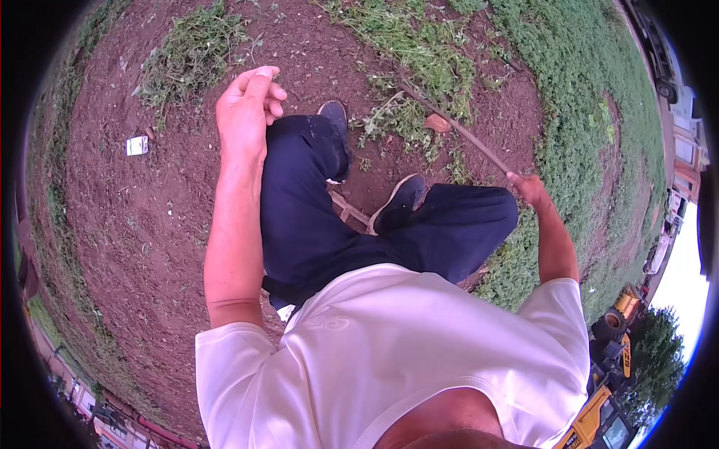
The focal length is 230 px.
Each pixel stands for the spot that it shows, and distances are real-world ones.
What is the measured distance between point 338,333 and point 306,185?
0.670 feet

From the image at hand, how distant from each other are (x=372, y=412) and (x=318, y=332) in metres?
0.11

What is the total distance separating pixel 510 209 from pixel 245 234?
1.614 feet

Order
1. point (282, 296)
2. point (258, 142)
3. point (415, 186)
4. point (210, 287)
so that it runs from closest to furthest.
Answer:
1. point (258, 142)
2. point (210, 287)
3. point (282, 296)
4. point (415, 186)

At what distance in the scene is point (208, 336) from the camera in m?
0.21

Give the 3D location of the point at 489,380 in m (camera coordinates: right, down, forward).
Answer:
(0.106, 0.136, 0.140)

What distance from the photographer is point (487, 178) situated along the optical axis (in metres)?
0.89

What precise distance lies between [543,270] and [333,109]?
2.306 feet

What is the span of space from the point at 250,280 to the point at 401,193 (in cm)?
57.9

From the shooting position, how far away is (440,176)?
0.84 m

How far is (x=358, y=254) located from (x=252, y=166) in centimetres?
26.0

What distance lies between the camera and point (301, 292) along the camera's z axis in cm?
41.1

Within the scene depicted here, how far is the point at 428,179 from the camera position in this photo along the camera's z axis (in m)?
0.81

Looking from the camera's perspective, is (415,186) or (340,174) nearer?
(340,174)

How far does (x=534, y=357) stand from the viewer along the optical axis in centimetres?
15.3

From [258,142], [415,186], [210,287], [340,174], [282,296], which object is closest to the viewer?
[258,142]

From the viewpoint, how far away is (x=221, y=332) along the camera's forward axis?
0.22m

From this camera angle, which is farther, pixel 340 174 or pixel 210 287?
pixel 340 174

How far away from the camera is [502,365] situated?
0.15 m

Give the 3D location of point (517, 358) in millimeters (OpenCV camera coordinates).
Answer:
(149, 133, 158)

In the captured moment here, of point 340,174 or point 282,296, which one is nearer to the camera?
point 282,296

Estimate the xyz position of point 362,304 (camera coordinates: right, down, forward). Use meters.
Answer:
(-0.004, 0.106, 0.283)

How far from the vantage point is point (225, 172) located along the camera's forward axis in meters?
0.22
